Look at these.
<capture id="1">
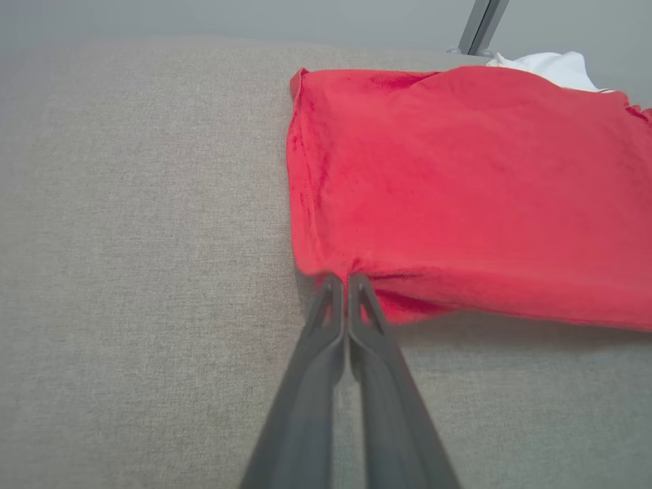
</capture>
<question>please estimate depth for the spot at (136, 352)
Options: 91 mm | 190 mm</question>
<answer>190 mm</answer>
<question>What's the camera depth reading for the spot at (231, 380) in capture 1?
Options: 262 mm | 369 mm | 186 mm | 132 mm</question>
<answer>186 mm</answer>
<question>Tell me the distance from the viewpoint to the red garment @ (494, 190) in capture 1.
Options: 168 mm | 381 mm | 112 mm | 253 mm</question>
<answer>253 mm</answer>
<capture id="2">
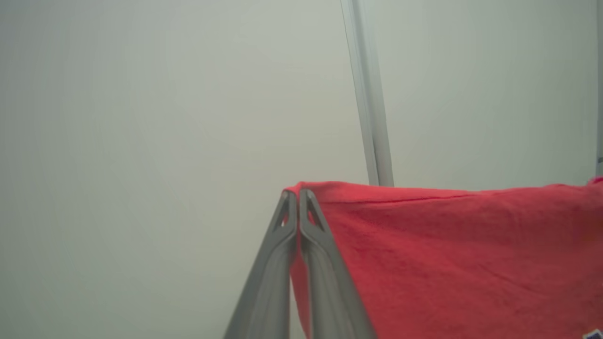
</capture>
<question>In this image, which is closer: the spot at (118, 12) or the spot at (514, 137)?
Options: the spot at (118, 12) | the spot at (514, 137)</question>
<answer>the spot at (118, 12)</answer>
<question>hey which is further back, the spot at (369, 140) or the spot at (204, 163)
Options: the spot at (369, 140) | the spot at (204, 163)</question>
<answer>the spot at (369, 140)</answer>
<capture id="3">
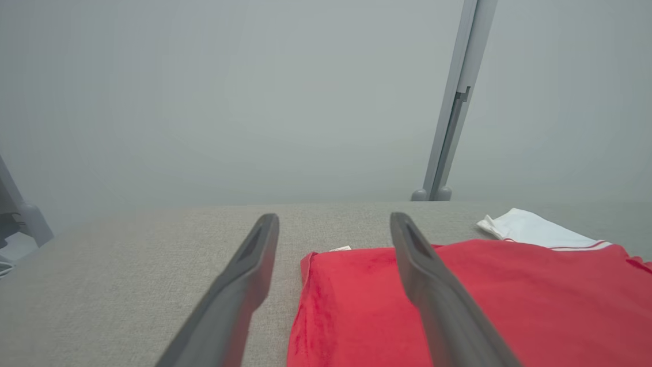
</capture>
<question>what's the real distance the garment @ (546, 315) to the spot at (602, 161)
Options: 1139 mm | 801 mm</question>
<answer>801 mm</answer>
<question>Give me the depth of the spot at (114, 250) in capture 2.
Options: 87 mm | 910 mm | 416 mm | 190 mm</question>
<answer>416 mm</answer>
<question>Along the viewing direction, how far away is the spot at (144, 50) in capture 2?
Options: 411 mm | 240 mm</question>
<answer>411 mm</answer>
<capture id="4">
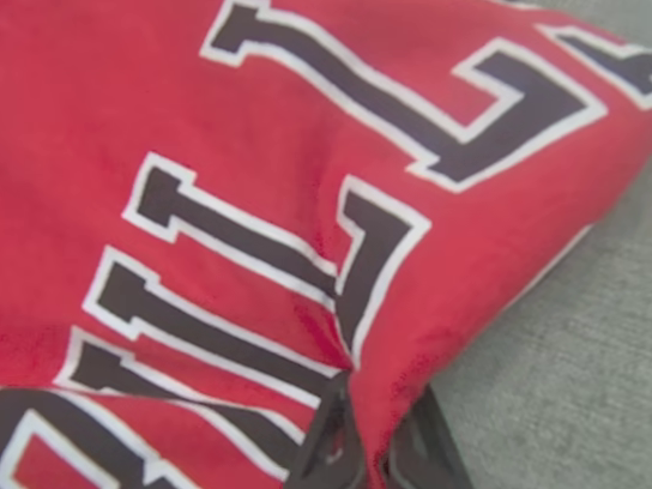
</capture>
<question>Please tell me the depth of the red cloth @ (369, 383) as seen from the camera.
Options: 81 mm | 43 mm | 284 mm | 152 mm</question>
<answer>81 mm</answer>
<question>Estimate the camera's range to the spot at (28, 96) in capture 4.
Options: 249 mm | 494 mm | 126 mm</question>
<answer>126 mm</answer>
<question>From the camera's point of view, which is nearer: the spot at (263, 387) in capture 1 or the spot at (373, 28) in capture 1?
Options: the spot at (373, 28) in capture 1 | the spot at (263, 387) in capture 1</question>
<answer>the spot at (263, 387) in capture 1</answer>
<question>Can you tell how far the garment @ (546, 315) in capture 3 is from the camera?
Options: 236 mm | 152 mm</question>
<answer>236 mm</answer>
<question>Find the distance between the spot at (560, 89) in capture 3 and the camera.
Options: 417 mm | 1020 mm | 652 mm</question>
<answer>652 mm</answer>
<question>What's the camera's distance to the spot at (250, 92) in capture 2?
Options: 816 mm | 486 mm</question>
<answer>486 mm</answer>
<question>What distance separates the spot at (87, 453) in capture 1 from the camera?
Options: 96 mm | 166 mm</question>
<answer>166 mm</answer>
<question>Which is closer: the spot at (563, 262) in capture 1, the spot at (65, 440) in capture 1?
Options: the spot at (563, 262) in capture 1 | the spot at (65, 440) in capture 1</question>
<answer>the spot at (65, 440) in capture 1</answer>
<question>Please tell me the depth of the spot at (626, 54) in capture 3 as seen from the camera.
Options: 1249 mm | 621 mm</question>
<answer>621 mm</answer>
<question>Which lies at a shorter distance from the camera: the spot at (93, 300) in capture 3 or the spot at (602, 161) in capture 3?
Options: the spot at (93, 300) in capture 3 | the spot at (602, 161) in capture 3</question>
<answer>the spot at (93, 300) in capture 3</answer>
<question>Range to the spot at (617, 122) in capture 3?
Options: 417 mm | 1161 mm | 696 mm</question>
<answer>696 mm</answer>
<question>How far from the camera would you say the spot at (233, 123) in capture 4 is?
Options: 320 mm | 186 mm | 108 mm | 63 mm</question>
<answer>108 mm</answer>
